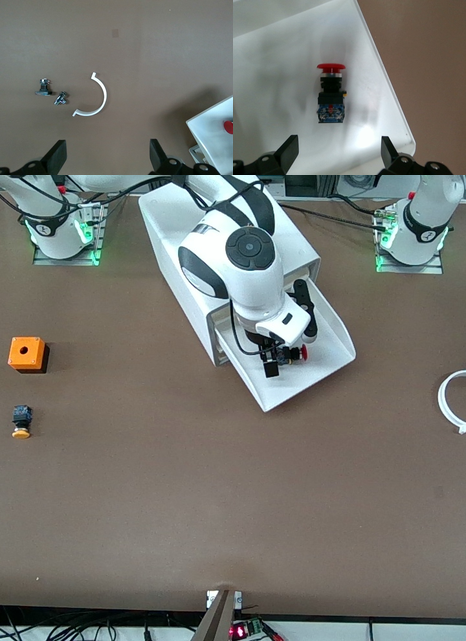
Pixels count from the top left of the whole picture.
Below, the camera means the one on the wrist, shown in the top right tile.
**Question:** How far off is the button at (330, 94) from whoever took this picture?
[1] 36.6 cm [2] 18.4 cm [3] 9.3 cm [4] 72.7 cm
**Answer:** 2

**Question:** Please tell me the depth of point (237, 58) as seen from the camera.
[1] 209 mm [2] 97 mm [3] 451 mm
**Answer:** 1

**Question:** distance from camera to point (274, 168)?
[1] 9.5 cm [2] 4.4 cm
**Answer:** 1

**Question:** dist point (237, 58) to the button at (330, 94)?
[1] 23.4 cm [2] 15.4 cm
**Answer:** 2

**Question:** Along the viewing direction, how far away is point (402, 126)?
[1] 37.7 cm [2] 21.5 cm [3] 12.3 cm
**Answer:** 2

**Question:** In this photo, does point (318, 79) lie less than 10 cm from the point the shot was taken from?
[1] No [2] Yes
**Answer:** 1

